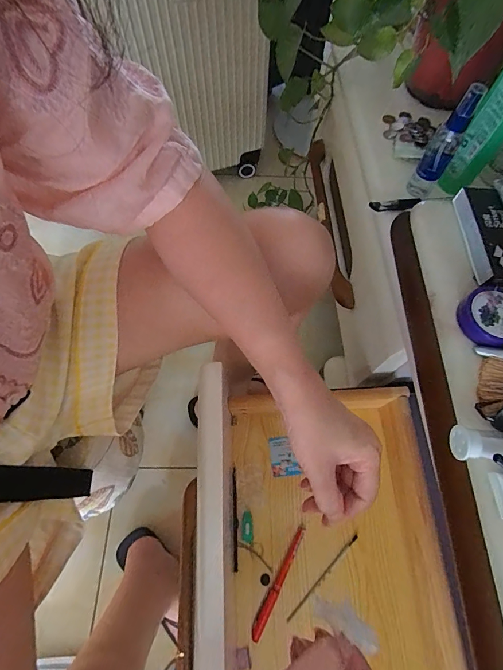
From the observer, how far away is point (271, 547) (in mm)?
463

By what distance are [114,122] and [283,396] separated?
0.23 meters

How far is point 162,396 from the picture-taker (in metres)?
0.77

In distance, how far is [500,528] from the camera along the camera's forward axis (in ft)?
0.82

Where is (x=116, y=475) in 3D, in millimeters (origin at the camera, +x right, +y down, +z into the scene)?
(-209, 218, 552)

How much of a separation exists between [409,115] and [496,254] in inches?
12.40

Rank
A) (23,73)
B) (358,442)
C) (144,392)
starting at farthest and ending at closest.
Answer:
1. (144,392)
2. (358,442)
3. (23,73)

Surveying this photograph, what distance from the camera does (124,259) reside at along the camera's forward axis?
0.36 m

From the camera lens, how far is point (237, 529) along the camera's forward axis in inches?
18.57

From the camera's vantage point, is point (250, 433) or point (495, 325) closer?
point (495, 325)

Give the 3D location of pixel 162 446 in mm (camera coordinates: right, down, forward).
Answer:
(-181, 226, 718)

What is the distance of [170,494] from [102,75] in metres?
0.65

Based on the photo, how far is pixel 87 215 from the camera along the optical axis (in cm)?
26.0

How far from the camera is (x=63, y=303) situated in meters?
0.37

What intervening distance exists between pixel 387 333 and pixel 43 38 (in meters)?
0.43

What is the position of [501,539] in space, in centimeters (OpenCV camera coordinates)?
(17.9, 14.7, 24.8)

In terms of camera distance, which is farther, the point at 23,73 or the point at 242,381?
the point at 242,381

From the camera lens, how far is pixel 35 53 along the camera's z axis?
0.17 metres

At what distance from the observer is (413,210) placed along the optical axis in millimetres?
377

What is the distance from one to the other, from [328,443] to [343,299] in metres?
0.31

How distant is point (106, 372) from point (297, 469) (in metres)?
0.29

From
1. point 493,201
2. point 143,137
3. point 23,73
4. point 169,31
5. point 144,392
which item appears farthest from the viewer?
point 169,31

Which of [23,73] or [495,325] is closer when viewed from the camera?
[23,73]
